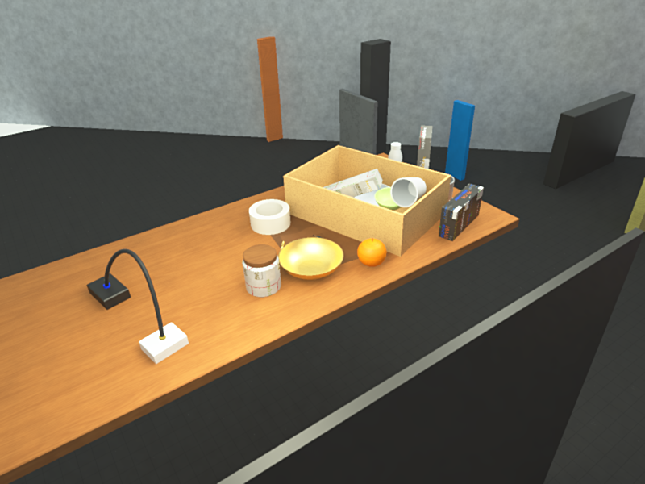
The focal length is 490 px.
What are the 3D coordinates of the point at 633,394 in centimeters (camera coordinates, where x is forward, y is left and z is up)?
(197.4, -126.2, -61.7)

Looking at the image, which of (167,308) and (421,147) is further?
(421,147)

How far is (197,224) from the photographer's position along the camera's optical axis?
1382mm

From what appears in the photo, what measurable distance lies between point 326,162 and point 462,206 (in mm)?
452

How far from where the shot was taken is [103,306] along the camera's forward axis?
1092mm

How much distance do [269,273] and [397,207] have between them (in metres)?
0.42

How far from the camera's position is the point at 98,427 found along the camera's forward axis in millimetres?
839

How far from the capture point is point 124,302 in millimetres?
1107

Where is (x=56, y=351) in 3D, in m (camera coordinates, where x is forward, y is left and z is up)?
(0.988, 0.541, -0.222)

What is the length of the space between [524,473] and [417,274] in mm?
765

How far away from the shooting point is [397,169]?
1.42m

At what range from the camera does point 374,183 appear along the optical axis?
4.254 feet

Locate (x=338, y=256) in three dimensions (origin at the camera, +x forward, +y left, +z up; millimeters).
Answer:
(1187, -38, -36)

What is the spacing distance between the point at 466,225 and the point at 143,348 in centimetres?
86.3

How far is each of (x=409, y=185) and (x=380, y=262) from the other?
0.881 feet

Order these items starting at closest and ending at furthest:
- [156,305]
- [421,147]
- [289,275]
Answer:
[156,305] → [289,275] → [421,147]

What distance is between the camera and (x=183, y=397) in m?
2.03

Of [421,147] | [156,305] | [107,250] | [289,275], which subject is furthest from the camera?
[421,147]

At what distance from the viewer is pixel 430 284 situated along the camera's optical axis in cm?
259.4

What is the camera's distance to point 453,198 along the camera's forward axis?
1.28 m

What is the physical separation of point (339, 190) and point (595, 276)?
0.65m

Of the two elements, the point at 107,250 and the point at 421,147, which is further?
the point at 421,147
